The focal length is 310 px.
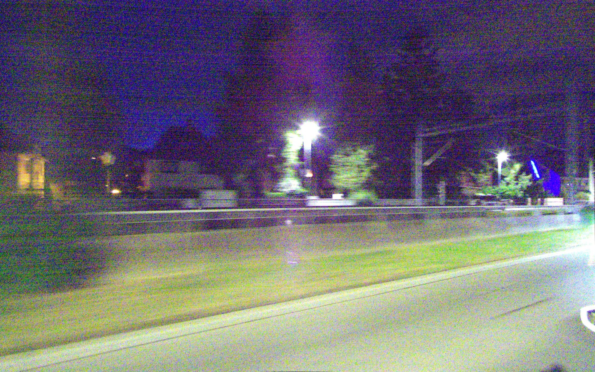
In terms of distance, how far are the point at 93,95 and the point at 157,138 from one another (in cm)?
3344

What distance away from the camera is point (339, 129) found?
28.0m

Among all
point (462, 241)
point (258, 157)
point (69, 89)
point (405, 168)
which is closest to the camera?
point (69, 89)

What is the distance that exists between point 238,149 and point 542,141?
16.9 meters

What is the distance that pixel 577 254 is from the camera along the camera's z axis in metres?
7.47

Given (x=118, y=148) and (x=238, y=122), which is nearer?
(x=118, y=148)

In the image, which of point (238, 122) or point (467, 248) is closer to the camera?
point (467, 248)

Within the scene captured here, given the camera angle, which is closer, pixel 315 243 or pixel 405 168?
pixel 315 243

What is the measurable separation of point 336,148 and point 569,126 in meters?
16.5

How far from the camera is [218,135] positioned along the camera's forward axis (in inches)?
828

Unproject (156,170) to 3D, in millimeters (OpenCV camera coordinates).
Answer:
(-15754, -1916, 33442)

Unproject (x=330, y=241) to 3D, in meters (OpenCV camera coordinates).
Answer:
(0.64, 1.08, 6.41)

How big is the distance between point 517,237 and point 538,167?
89946 millimetres

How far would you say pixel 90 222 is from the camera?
408 centimetres

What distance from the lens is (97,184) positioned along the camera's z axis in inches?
443

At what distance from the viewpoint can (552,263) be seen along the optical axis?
6472 millimetres

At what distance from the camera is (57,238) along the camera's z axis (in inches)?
152

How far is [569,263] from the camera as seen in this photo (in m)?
6.47

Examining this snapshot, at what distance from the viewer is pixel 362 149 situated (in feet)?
86.0

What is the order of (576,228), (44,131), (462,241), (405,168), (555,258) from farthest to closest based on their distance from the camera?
(405,168), (576,228), (462,241), (555,258), (44,131)

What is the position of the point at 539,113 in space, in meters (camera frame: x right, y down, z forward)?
(11.55, -3.46, 14.73)

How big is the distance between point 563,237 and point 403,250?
6132 mm

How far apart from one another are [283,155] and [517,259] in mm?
17088
